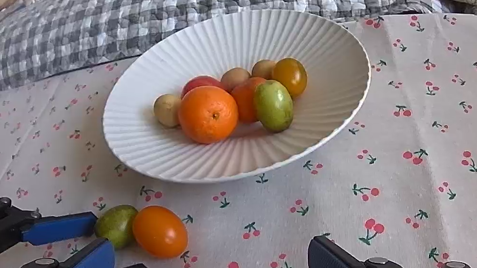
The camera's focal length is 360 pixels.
### If sunlight bounced off a mirror at the green fruit @ 273,103 and landed on the orange tomato @ 159,230, which way in the frame would the reflected light travel, left or right?
left

### An arm moving in from the image's left side grabs the first object it reaches horizontally. Which is it, the orange tomato @ 159,230 or the green fruit @ 273,103?
the orange tomato

### Suppose the lens faces north horizontally: is the cherry-print cloth @ 464,157 more to the east or west of the image centre?
east

